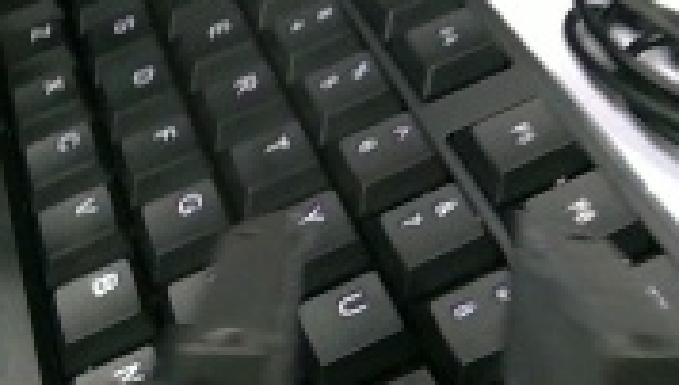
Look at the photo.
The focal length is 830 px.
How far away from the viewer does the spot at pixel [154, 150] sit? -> 163 mm
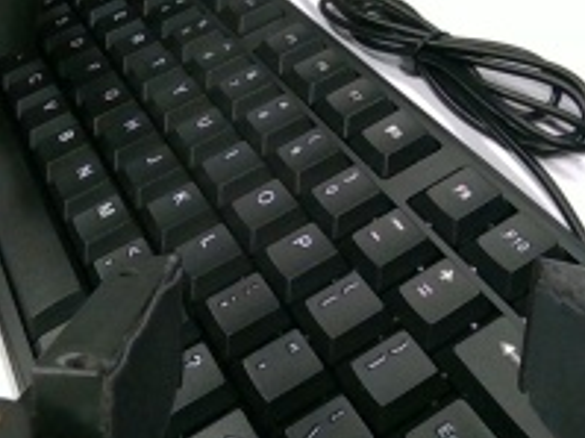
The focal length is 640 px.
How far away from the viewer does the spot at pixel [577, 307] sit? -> 81 mm
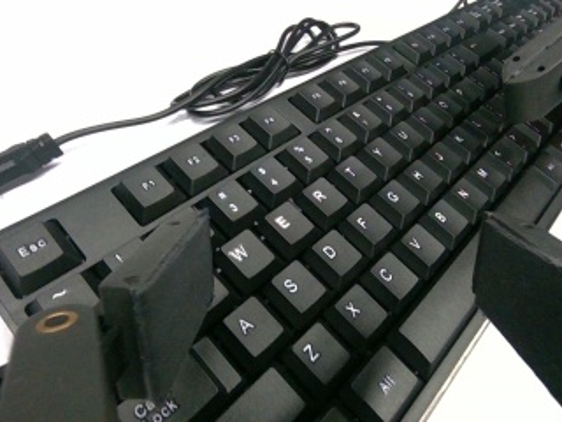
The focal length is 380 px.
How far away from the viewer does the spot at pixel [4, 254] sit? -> 115 mm
